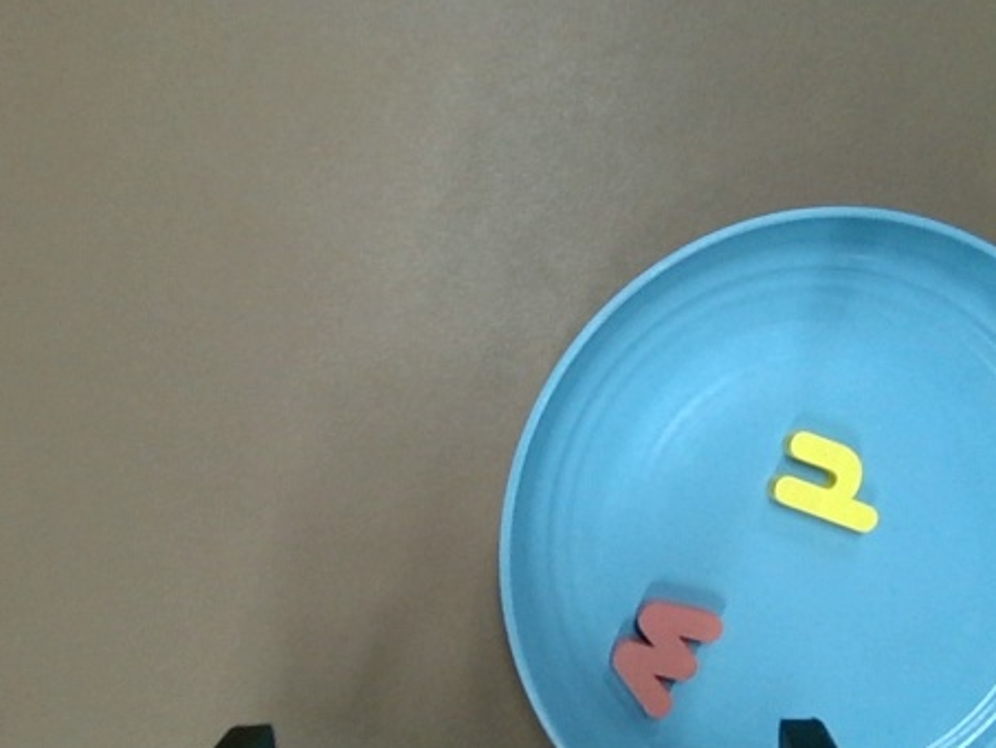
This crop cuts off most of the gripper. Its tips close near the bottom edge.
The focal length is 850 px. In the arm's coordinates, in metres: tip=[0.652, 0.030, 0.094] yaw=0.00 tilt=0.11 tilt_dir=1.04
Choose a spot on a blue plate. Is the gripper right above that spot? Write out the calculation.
Blue plate: pixel (966, 639)
Where the gripper would land: (531, 630)
Error right in the picture: about 0.137 m
Error up in the picture: about -0.012 m
Picture right, in the arm's axes = (cos(yaw), sin(yaw)) = (cos(0.00), sin(0.00)) = (1.000, 0.000)
Picture up, in the arm's axes = (-sin(yaw), cos(yaw)) = (0.000, 1.000)
Move = error right * picture right + error up * picture up = 0.137 * (1.000, 0.000) + (-0.012) * (0.000, 1.000) = (0.137, -0.012) m
Target = tip + move = (0.652, 0.030) + (0.137, -0.012) = (0.789, 0.018) m
Length of the move = sqrt(0.137^2 + (-0.012)^2) = 0.138 m
Lined up (within 0.02 m)? 0.138 >= 0.02, so no
